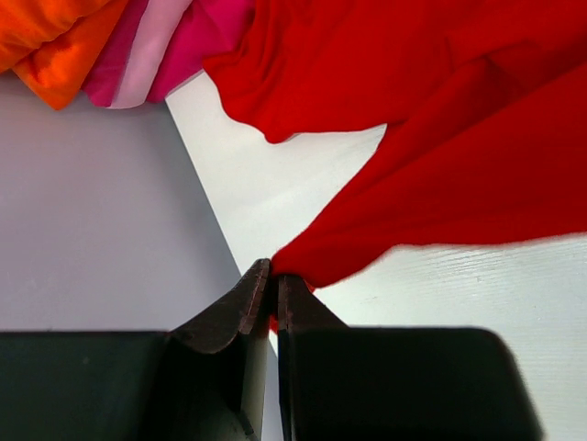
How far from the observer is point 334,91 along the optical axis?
0.257 meters

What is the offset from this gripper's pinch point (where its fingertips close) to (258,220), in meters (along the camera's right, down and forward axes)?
(-0.025, -0.022, 0.202)

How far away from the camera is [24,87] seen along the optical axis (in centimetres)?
28.1

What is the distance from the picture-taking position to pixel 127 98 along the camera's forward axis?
32.1cm

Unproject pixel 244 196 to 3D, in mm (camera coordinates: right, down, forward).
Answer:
(-44, -29, 350)

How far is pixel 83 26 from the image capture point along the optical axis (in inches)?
8.96

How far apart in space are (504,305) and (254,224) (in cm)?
22.3

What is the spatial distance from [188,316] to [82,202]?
0.460 feet

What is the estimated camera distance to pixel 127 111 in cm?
34.9

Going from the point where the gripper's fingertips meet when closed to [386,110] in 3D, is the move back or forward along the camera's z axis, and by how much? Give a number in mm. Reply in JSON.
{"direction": "forward", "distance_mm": 93}

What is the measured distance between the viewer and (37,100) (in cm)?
28.7

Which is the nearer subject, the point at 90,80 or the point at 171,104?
the point at 90,80

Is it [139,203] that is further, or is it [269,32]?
[139,203]

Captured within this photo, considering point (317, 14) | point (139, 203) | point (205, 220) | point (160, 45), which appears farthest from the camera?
point (205, 220)

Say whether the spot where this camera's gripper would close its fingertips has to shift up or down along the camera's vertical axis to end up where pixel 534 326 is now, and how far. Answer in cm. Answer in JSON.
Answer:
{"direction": "down", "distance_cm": 5.6}

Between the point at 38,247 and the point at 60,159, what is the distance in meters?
0.076

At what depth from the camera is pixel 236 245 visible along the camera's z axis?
0.376m

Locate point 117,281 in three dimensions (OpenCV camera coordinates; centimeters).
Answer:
(-14.7, 4.7, 30.5)

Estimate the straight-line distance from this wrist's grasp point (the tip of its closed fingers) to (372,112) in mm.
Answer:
152

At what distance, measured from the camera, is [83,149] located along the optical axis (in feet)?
1.012

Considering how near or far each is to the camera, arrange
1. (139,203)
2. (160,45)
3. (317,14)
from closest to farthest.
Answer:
(317,14) → (160,45) → (139,203)

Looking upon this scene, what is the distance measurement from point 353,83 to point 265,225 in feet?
0.513

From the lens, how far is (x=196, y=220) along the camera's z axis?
37.7cm

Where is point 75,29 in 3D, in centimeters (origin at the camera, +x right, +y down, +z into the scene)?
(-13.9, -12.7, 23.0)

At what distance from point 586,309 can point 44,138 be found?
0.419 metres

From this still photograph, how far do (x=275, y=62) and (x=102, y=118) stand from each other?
170mm

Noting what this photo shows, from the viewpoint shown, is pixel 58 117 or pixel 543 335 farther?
pixel 58 117
